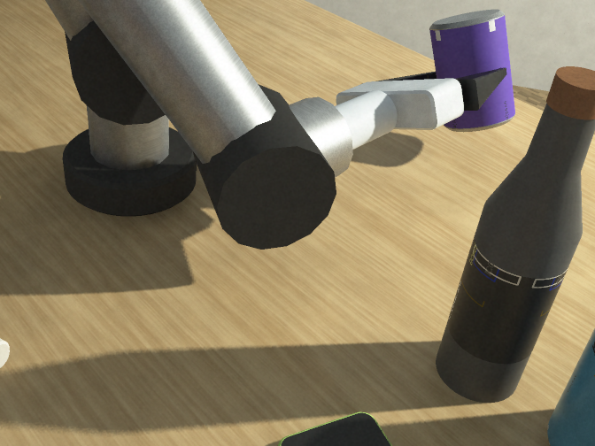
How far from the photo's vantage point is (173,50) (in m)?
0.470

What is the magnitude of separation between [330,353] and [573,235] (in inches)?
7.54

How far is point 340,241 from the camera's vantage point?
61.4 cm

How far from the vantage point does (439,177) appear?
71.8cm

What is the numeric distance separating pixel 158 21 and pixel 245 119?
0.089 metres

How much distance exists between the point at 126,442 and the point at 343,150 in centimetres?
27.1

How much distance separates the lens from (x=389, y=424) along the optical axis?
458 mm

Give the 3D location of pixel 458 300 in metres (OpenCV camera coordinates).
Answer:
(0.108, 0.052, 0.462)

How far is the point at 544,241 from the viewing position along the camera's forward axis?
39.8 centimetres

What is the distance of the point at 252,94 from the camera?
0.500 m

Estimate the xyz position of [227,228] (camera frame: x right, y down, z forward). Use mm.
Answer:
(-51, 4, 505)

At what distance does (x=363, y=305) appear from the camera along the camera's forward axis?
21.59 inches

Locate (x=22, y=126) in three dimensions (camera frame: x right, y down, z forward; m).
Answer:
(-0.285, -0.099, 0.717)

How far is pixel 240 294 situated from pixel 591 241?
0.342 m

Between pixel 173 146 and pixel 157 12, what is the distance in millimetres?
200

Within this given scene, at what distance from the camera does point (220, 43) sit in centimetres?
48.9

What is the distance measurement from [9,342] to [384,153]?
1.401 ft

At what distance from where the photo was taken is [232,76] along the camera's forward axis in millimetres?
490
